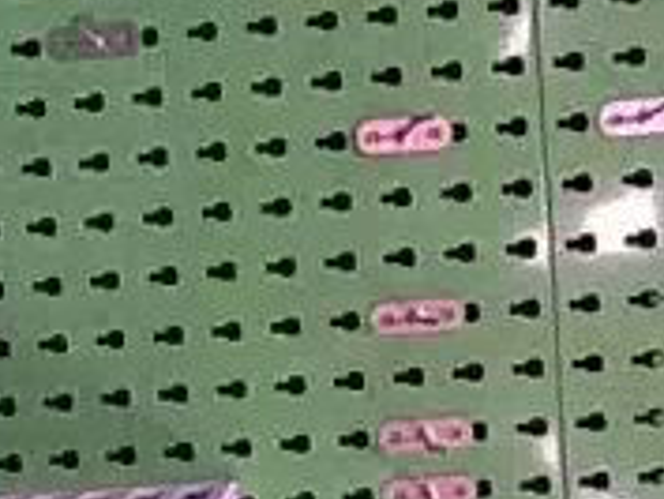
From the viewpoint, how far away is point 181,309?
679 millimetres

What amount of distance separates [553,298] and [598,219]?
0.074m

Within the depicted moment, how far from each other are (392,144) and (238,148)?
12.7cm

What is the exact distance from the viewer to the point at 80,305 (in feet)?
2.237

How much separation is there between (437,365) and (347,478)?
12.2cm

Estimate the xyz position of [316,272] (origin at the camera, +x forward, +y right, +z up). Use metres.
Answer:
(0.677, -0.012, -0.020)

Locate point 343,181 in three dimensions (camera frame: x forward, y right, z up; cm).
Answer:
(68.0, 1.0, 5.4)

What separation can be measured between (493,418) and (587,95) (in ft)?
0.906

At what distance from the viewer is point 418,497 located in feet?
2.181

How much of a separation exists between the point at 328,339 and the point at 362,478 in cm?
12.1

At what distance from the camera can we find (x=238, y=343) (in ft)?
2.217

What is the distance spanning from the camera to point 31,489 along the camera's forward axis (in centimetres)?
67.6

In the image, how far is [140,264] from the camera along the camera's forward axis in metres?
0.682

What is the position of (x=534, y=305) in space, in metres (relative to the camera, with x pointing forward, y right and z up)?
(0.685, 0.172, -0.049)

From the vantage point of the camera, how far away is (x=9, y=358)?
0.681 metres

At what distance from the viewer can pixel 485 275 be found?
0.673m

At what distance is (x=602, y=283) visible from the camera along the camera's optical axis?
67.0 centimetres

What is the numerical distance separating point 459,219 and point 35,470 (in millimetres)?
418
